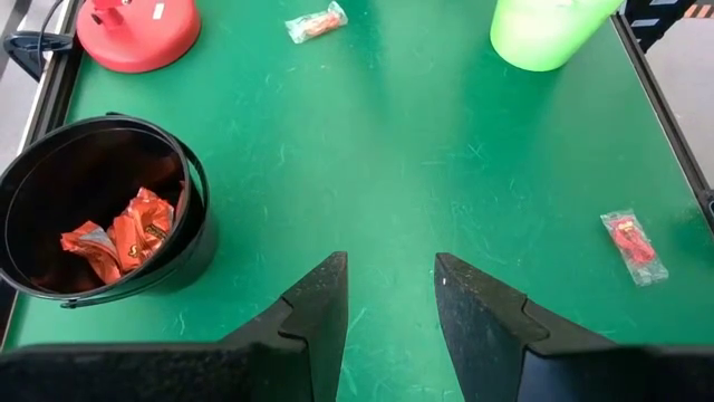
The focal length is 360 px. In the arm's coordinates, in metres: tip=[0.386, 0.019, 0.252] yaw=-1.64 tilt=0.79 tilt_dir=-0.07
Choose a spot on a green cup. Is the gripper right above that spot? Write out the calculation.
Green cup: at (541, 28)
Where the gripper would land: (373, 340)
Error right in the image ≈ 0.191 m
Error up in the image ≈ 0.317 m
Image right, in the arm's axes = (cos(yaw), sin(yaw)) = (cos(-1.64), sin(-1.64)) = (-0.069, -0.998)
Image up, in the arm's axes = (-sin(yaw), cos(yaw)) = (0.998, -0.069)
Move = error right × image right + error up × image up = 0.191 × (-0.069, -0.998) + 0.317 × (0.998, -0.069) = (0.303, -0.212) m
Target = tip + move = (0.386, 0.019) + (0.303, -0.212) = (0.689, -0.193) m
Length of the move = √(0.303² + (-0.212)²) = 0.370 m
Lined up (within 0.02 m)? 0.370 ≥ 0.02, so no
